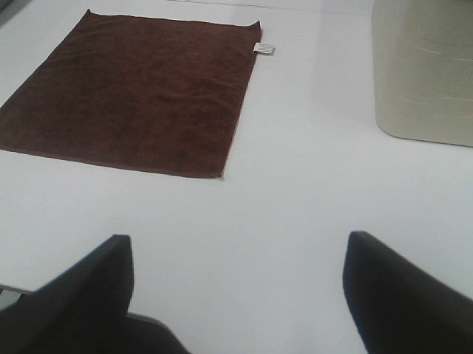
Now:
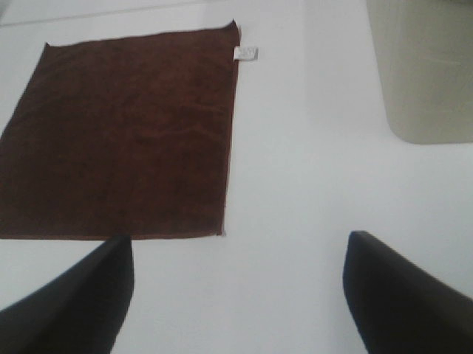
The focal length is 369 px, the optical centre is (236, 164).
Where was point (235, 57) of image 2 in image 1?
[255, 50]
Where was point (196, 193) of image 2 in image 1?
[204, 145]
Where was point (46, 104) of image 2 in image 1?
[80, 56]
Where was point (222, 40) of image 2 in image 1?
[246, 36]
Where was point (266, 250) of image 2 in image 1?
[257, 196]
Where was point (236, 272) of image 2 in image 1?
[228, 209]
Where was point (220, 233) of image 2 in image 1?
[219, 178]
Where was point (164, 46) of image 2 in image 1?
[194, 31]
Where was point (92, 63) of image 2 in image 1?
[127, 32]
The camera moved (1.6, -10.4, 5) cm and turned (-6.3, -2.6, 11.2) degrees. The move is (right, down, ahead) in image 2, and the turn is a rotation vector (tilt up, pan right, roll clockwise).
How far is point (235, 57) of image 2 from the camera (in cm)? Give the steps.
Same point in image 1: (255, 50)
Lens distortion: small
Without the rotation = (255, 50) rotated by (6.3, 2.6, -11.2) degrees = (245, 0)
Parallax in y = 0 - 57 = -57 px
Pixels from centre = 0 - 164 = -164 px
Depth = (focal length * move down - pixels from centre * move ahead) / parallax = (369 * (-10.4) - (-164) * 5) / (-57) = (-3837.6 - (-820)) / (-57) = -3017.6 / (-57) = 52.9 cm
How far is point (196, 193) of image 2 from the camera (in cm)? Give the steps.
Same point in image 1: (204, 145)
Lens distortion: small
Without the rotation = (204, 145) rotated by (6.3, 2.6, -11.2) degrees = (213, 109)
Parallax in y = 109 - 193 = -84 px
Pixels from centre = 109 - 164 = -55 px
Depth = (focal length * move down - pixels from centre * move ahead) / parallax = (369 * (-10.4) - (-55) * 5) / (-84) = (-3837.6 - (-275)) / (-84) = -3562.6 / (-84) = 42.4 cm
